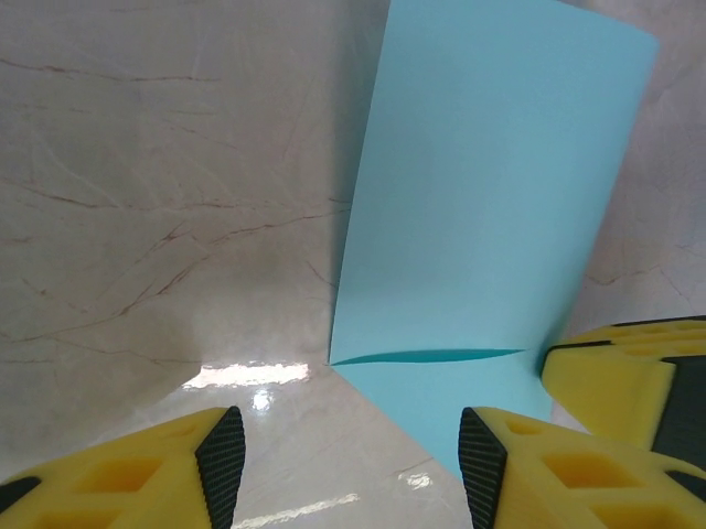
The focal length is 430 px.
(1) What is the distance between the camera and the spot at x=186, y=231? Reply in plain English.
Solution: In this image, the depth of the spot at x=186, y=231 is roughly 9.5 centimeters.
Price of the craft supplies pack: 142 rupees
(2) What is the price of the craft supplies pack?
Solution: The craft supplies pack costs 142 rupees.
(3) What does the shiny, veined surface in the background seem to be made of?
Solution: Polished marble or marble-look tile
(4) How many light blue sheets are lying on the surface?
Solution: There is one light blue sheet.
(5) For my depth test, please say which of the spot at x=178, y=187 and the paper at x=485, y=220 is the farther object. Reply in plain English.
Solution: Of the pair the spot at x=178, y=187 and the paper at x=485, y=220, the one farther out is the paper at x=485, y=220.
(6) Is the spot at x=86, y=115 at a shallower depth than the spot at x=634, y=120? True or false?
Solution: true
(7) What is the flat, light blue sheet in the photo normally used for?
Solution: Writing, drawing or crafts
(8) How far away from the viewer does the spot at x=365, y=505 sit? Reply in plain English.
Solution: From the lens, the spot at x=365, y=505 is about 15.2 centimeters away.
